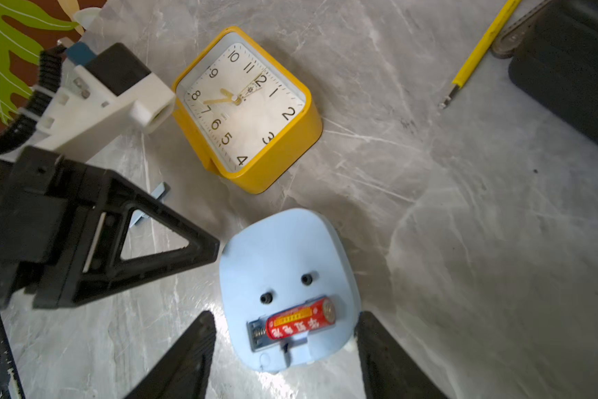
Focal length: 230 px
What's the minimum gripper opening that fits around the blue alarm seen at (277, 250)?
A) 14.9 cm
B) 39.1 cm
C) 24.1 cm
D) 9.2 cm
D) 9.2 cm

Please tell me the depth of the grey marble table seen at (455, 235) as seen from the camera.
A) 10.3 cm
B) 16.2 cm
B) 16.2 cm

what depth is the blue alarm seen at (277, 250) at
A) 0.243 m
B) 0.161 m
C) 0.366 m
B) 0.161 m

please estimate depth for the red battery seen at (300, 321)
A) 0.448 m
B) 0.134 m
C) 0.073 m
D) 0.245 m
B) 0.134 m

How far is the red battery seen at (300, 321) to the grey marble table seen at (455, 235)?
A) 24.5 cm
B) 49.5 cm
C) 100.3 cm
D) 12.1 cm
D) 12.1 cm

